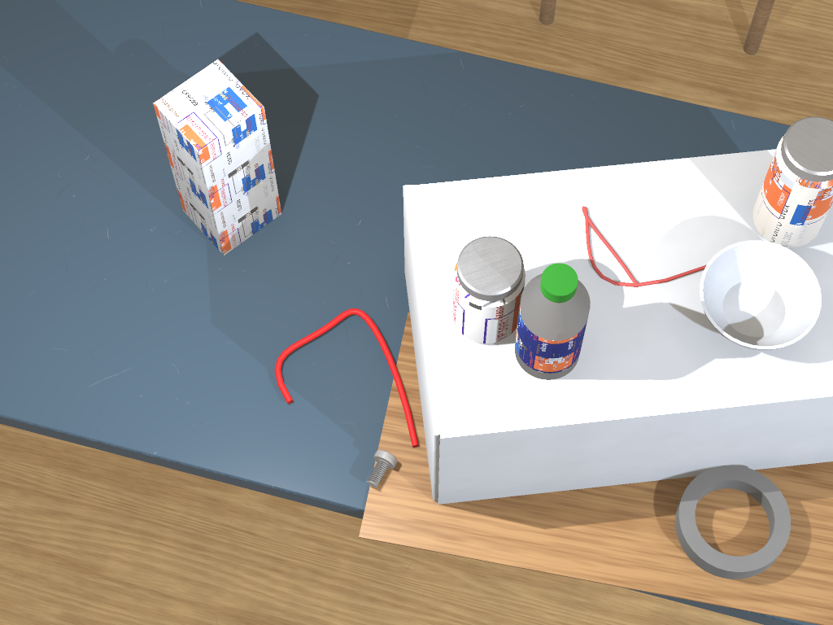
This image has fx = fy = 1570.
- depth of the bolt at pixel (381, 466): 1.54 m
- the jar at pixel (488, 290) camera depth: 1.32 m
- the surface at (623, 482) depth from viewpoint: 1.54 m
- depth at the box at pixel (220, 155): 1.50 m
- depth at the surface at (499, 364): 1.40 m
- distance from camera to the surface at (737, 450): 1.49 m
- range to the surface at (498, 461): 1.44 m
- camera-to-surface at (41, 69) distance: 1.76 m
